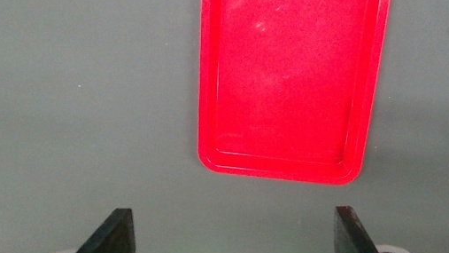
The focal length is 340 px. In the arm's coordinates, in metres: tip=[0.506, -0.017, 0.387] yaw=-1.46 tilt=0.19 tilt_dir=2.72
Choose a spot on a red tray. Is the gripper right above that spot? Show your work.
Red tray: pixel (292, 31)
Going straight down, the gripper lands at: (273, 78)
Offset right in the image ~ 0.030 m
Offset up in the image ~ 0.072 m
Image right, in the arm's axes = (cos(yaw), sin(yaw)) = (cos(-1.46), sin(-1.46)) = (0.111, -0.994)
Image up, in the arm's axes = (-sin(yaw), cos(yaw)) = (0.994, 0.111)
Move = offset right * image right + offset up * image up = 0.030 * (0.111, -0.994) + 0.072 * (0.994, 0.111) = (0.075, -0.022) m
New position = tip + move = (0.506, -0.017) + (0.075, -0.022) = (0.581, -0.039) m
Distance to move = sqrt(0.075**2 + (-0.022)**2) = 0.078 m
Lined up (within 0.02 m)? 0.078 >= 0.02, so no
